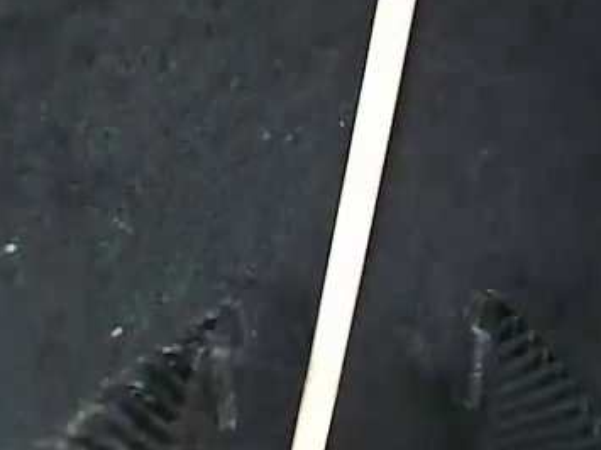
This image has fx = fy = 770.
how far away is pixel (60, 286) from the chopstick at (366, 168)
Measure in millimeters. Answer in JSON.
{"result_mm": 57}
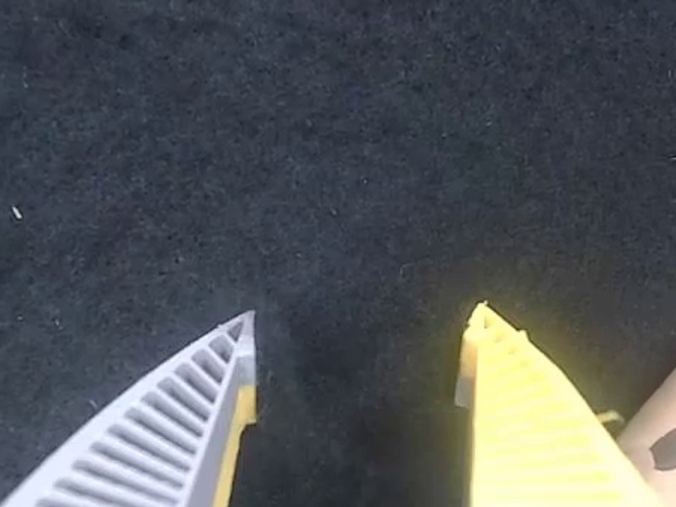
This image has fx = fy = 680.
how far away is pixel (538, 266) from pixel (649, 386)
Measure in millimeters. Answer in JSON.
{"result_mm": 43}
